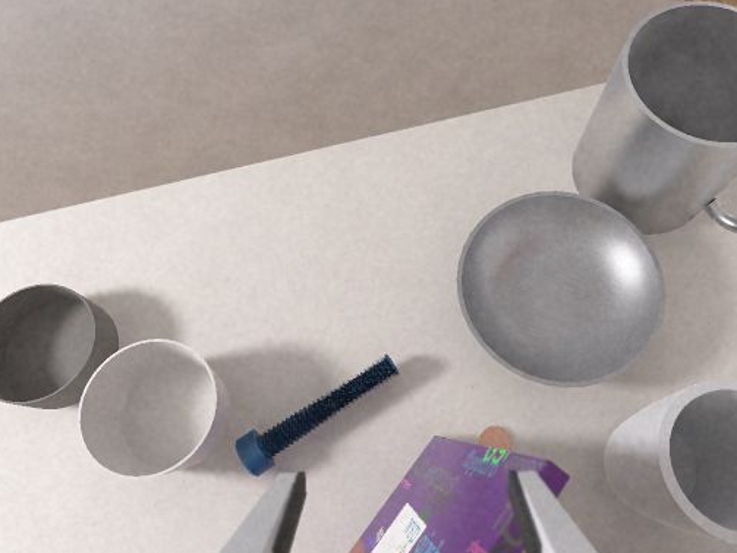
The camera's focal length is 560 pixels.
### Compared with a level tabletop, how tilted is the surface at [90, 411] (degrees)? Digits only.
84

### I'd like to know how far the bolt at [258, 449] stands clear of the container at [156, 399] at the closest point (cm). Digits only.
1.1

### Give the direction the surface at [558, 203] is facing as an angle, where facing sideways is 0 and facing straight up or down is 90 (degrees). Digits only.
32

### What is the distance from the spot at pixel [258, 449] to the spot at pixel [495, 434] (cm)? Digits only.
13.9

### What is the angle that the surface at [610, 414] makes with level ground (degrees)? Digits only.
0

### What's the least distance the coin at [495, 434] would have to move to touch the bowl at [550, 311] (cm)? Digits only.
3.7

